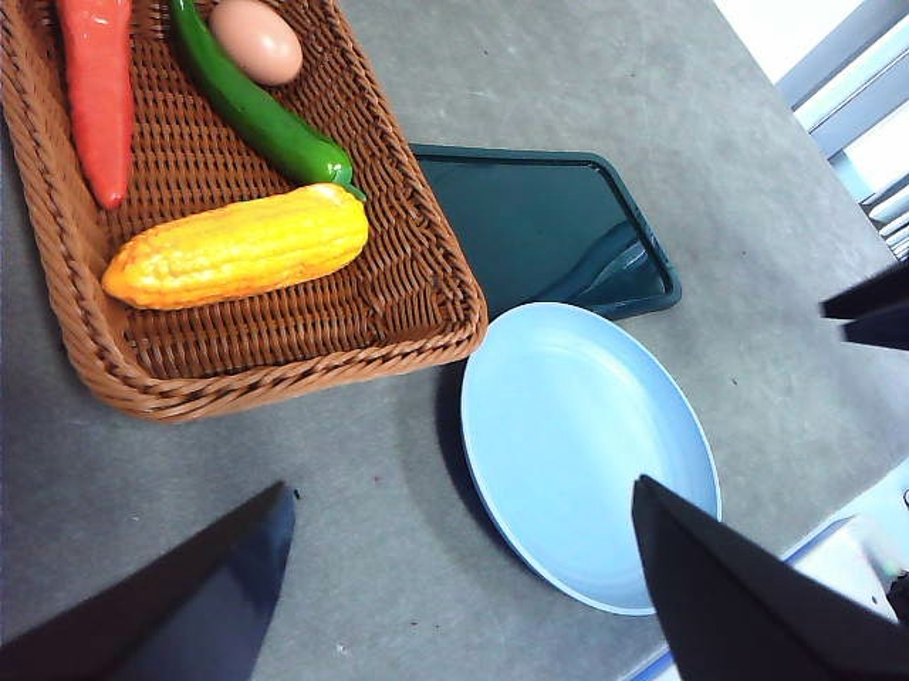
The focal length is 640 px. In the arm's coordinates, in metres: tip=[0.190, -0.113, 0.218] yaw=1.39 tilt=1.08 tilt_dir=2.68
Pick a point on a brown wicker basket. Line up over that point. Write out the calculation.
Brown wicker basket: at (291, 380)
Spot straight below the gripper: below the picture
Error right in the picture ≈ -0.016 m
Error up in the picture ≈ 0.101 m
Picture right, in the arm's axes = (cos(yaw), sin(yaw)) = (cos(1.39), sin(1.39)) = (0.180, 0.984)
Picture up, in the arm's axes = (-sin(yaw), cos(yaw)) = (-0.984, 0.180)
Move = error right * picture right + error up * picture up = -0.016 * (0.180, 0.984) + 0.101 * (-0.984, 0.180) = (-0.102, 0.002) m
Goal = tip + move = (0.190, -0.113) + (-0.102, 0.002) = (0.088, -0.111) m
Distance to move = sqrt((-0.102)^2 + 0.002^2) = 0.102 m
Lined up before moving (within 0.02 m)? 0.102 >= 0.02, so no
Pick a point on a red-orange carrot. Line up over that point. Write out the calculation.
Red-orange carrot: at (97, 85)
Spot straight below the gripper: below the picture
Error right in the picture ≈ -0.134 m
Error up in the picture ≈ 0.242 m
Picture right, in the arm's axes = (cos(yaw), sin(yaw)) = (cos(1.39), sin(1.39)) = (0.180, 0.984)
Picture up, in the arm's axes = (-sin(yaw), cos(yaw)) = (-0.984, 0.180)
Move = error right * picture right + error up * picture up = -0.134 * (0.180, 0.984) + 0.242 * (-0.984, 0.180) = (-0.262, -0.088) m
Goal = tip + move = (0.190, -0.113) + (-0.262, -0.088) = (-0.072, -0.201) m
Distance to move = sqrt((-0.262)^2 + (-0.088)^2) = 0.276 m
Lined up before moving (within 0.02 m)? 0.276 >= 0.02, so no
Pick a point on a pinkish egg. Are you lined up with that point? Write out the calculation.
Pinkish egg: at (256, 40)
Spot straight below the gripper: below the picture
Error right in the picture ≈ -0.075 m
Error up in the picture ≈ 0.331 m
Picture right, in the arm's axes = (cos(yaw), sin(yaw)) = (cos(1.39), sin(1.39)) = (0.180, 0.984)
Picture up, in the arm's axes = (-sin(yaw), cos(yaw)) = (-0.984, 0.180)
Move = error right * picture right + error up * picture up = -0.075 * (0.180, 0.984) + 0.331 * (-0.984, 0.180) = (-0.339, -0.014) m
Goal = tip + move = (0.190, -0.113) + (-0.339, -0.014) = (-0.149, -0.127) m
Distance to move = sqrt((-0.339)^2 + (-0.014)^2) = 0.339 m
Lined up (within 0.02 m)? 0.339 >= 0.02, so no
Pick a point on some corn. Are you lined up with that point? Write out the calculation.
Corn: at (235, 248)
Spot straight below the gripper: below the picture
Error right in the picture ≈ -0.052 m
Error up in the picture ≈ 0.163 m
Picture right, in the arm's axes = (cos(yaw), sin(yaw)) = (cos(1.39), sin(1.39)) = (0.180, 0.984)
Picture up, in the arm's axes = (-sin(yaw), cos(yaw)) = (-0.984, 0.180)
Move = error right * picture right + error up * picture up = -0.052 * (0.180, 0.984) + 0.163 * (-0.984, 0.180) = (-0.170, -0.022) m
Goal = tip + move = (0.190, -0.113) + (-0.170, -0.022) = (0.020, -0.135) m
Distance to move = sqrt((-0.170)^2 + (-0.022)^2) = 0.171 m
Lined up (within 0.02 m)? 0.171 >= 0.02, so no
